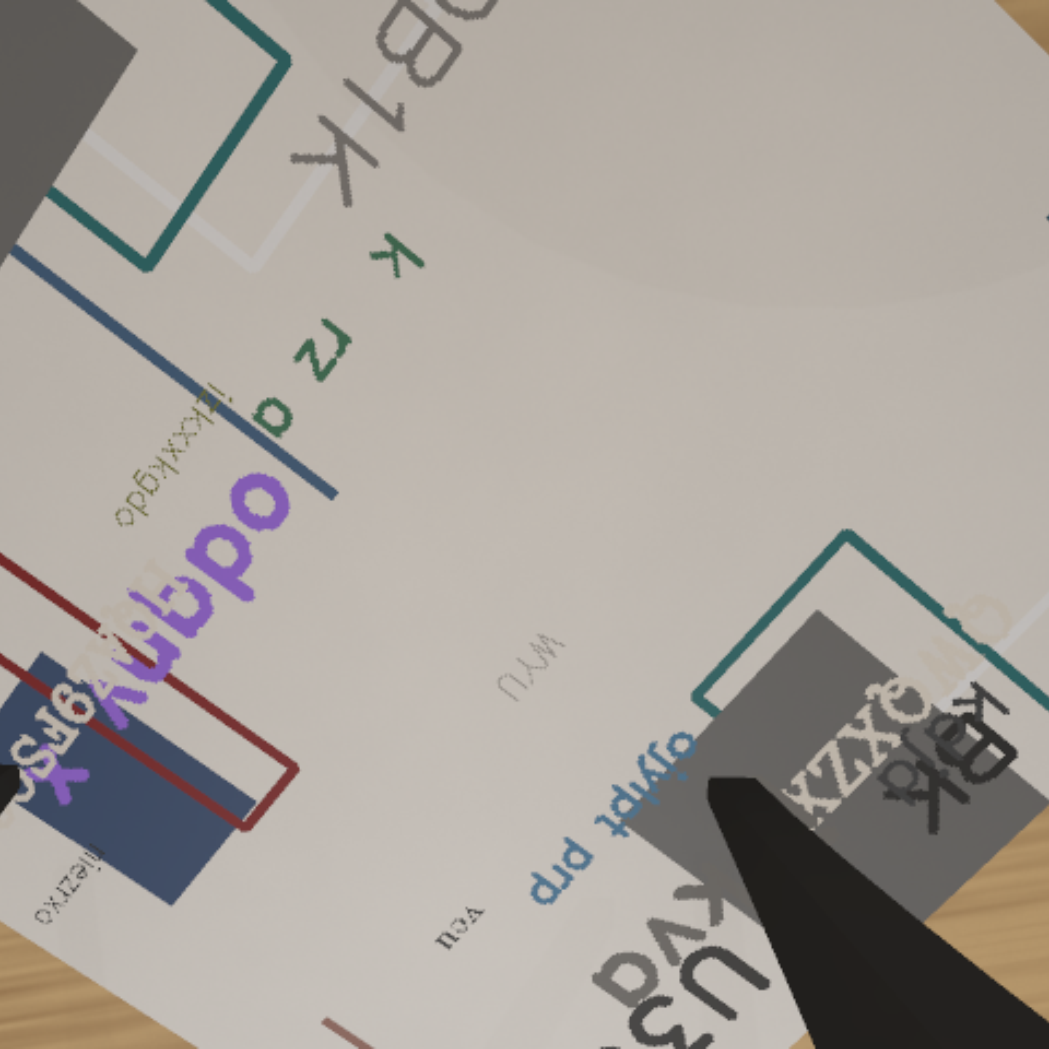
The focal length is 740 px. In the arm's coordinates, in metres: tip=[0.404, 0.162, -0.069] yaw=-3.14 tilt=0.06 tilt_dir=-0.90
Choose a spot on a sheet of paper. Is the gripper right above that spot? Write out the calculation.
Sheet of paper: pixel (451, 479)
Spot straight below the gripper: (380, 735)
Error right in the image ≈ 0.011 m
Error up in the image ≈ 0.043 m
Image right, in the arm's axes = (cos(yaw), sin(yaw)) = (cos(-3.14), sin(-3.14)) = (-1.000, -0.002)
Image up, in the arm's axes = (-sin(yaw), cos(yaw)) = (0.002, -1.000)
Move = error right · image right + error up · image up = 0.011 · (-1.000, -0.002) + 0.043 · (0.002, -1.000) = (-0.011, -0.043) m
New position = tip + move = (0.404, 0.162) + (-0.011, -0.043) = (0.393, 0.119) m
Length of the move = √((-0.011)² + (-0.043)²) = 0.044 m
Lined up (within 0.02 m)? 0.044 ≥ 0.02, so no
